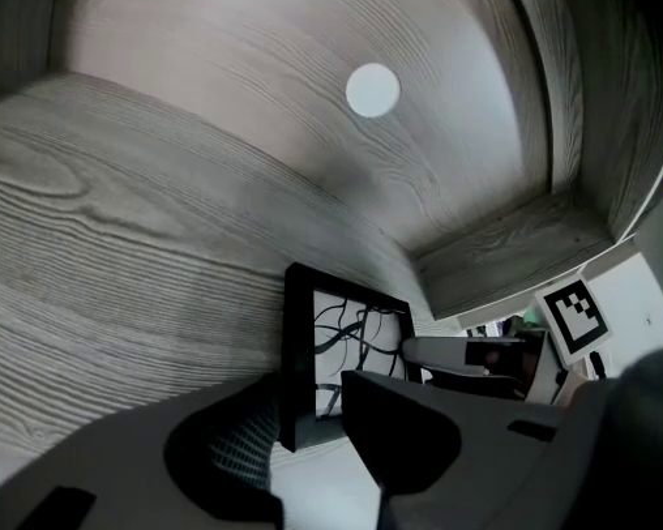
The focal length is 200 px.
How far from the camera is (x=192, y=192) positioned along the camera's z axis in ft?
0.353

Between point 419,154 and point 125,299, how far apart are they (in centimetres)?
27.8

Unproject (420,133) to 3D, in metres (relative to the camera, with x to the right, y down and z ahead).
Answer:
(0.096, -0.138, 0.182)

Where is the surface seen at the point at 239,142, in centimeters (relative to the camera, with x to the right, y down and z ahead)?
(-8.3, -11.7, 15.8)

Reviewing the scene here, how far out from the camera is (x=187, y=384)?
6.8 centimetres

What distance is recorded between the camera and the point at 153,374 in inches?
2.33

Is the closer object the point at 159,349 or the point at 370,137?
the point at 159,349

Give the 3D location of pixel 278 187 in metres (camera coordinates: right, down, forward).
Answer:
(-0.048, -0.073, 0.172)

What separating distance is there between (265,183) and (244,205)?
0.126 ft

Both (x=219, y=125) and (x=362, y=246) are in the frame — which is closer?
(x=219, y=125)

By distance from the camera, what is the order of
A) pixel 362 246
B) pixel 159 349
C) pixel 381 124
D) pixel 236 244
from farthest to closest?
pixel 362 246
pixel 381 124
pixel 236 244
pixel 159 349

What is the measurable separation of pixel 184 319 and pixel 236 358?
0.035 meters

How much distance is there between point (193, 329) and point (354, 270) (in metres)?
0.157

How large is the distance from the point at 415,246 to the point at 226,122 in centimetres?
33.8

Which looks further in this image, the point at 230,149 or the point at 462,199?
the point at 462,199

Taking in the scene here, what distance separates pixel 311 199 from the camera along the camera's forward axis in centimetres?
20.2

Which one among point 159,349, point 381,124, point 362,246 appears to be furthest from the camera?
point 362,246

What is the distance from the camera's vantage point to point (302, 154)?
0.189 metres

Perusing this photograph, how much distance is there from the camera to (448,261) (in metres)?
0.365

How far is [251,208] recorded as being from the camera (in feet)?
0.459

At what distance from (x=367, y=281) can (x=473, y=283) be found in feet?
0.810

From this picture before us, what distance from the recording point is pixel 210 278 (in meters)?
0.099

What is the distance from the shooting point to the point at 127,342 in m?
0.056
